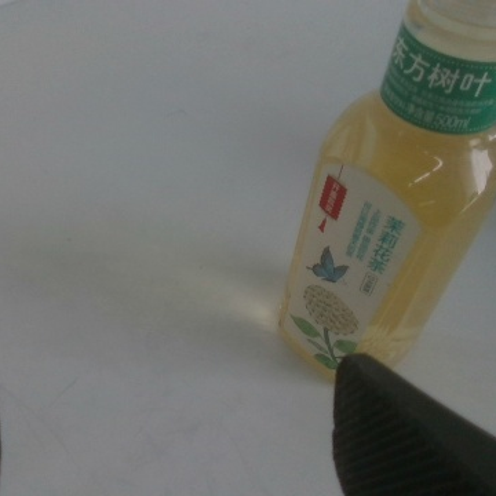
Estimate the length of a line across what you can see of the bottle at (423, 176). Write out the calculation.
True size ≈ 6.1 cm
Opposite edges: (333, 126), (487, 213)
Size in pixels = √((487 - 333)² + (213 - 126)²) = 177 px
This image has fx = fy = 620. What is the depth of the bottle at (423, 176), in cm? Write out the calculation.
Depth = focal length · true size / size in pixels = 620 · 6.1 / 177 = 21.4 cm
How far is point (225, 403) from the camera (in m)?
0.299
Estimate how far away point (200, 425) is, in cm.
29.1
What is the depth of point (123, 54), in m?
0.500
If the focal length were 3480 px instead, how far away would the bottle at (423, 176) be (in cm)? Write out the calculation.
Depth = focal length · true size / size in pixels = 3480 · 6.1 / 177 = 119.9 cm
